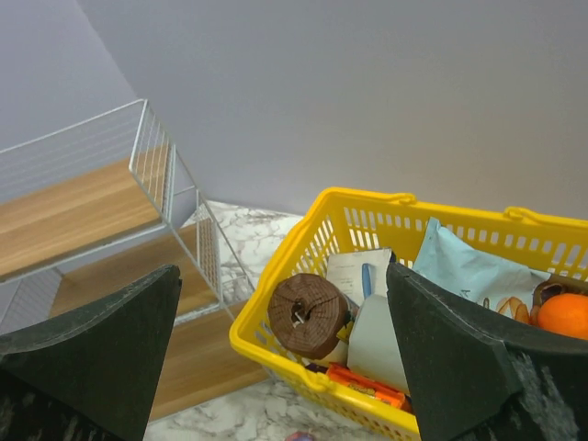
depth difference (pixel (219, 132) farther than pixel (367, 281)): 31.4cm.
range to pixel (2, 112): 69.9cm.
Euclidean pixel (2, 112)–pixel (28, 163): 10.6cm.
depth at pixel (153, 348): 12.1cm.
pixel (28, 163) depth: 74.6cm.
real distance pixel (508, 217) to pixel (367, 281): 22.3cm.
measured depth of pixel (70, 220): 44.9cm.
